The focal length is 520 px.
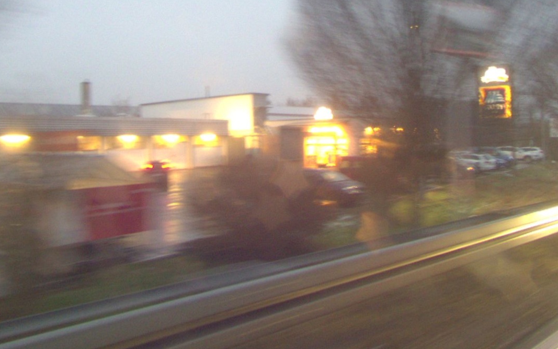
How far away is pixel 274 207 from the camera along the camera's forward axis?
13.2m

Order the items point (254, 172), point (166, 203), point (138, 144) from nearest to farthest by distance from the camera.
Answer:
1. point (254, 172)
2. point (166, 203)
3. point (138, 144)

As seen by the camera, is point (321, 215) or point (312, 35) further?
point (321, 215)

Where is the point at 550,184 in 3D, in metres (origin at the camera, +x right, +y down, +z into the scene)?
(17.03, 0.50, 34.90)

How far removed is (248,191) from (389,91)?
4.09m

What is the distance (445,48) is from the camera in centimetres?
667

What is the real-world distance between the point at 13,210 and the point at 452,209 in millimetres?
19763

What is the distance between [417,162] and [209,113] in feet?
170

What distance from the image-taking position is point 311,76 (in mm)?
12034

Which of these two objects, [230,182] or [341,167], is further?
[341,167]

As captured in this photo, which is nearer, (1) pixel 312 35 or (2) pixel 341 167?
(1) pixel 312 35

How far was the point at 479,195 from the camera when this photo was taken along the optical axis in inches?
1166

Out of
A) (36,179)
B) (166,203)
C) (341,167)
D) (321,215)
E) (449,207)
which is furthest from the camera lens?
(341,167)

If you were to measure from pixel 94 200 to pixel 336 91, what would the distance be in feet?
18.8

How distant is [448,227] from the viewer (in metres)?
19.9

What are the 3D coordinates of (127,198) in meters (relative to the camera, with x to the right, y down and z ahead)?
(-3.47, 0.53, 11.72)

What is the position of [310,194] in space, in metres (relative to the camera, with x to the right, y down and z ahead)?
(0.78, 0.49, 13.45)

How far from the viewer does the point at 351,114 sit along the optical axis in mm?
12156

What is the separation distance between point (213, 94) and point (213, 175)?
160 feet

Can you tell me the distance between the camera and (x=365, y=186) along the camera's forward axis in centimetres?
2112

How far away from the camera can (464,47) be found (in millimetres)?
6708

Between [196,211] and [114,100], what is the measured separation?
69.2 m

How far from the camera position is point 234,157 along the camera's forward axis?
1361cm
